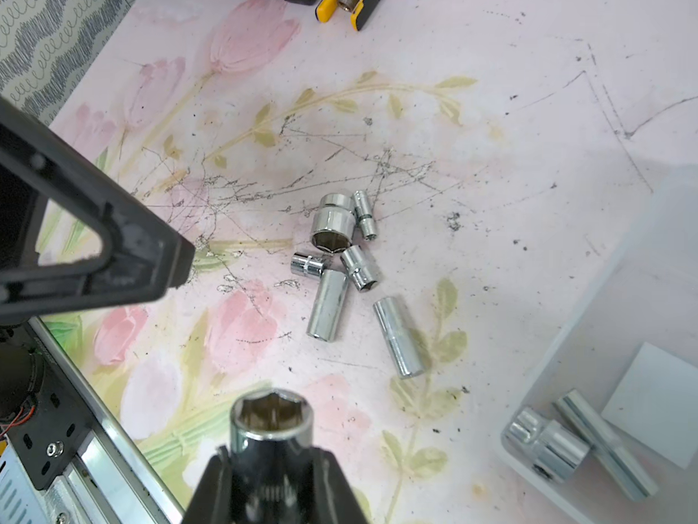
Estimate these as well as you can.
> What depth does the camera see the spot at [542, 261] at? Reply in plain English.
The camera sees the spot at [542, 261] at a depth of 0.269 m.
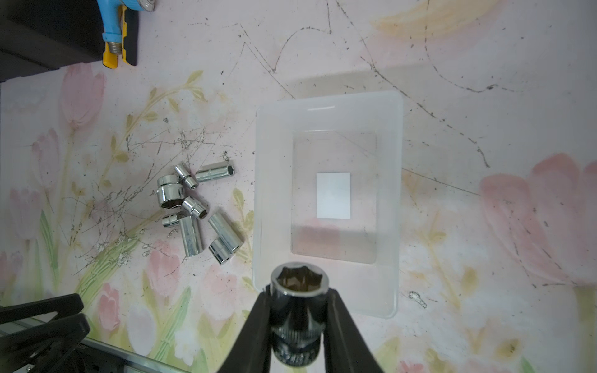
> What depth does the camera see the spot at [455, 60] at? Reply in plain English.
The camera sees the spot at [455, 60] at a depth of 0.192 m.
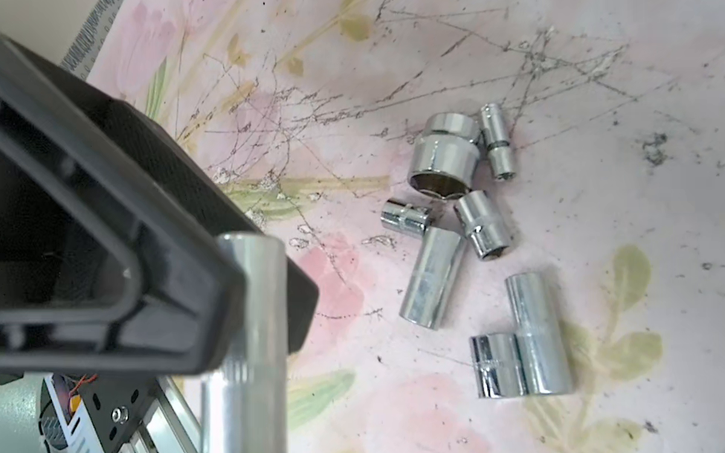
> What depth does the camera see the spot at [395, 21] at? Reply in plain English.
The camera sees the spot at [395, 21] at a depth of 0.331 m.
